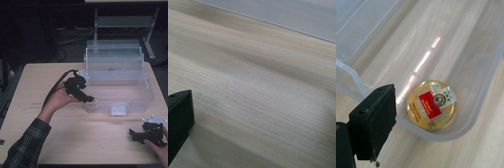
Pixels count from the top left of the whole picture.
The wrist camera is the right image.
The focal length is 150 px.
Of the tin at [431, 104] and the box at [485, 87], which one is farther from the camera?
That's the box.
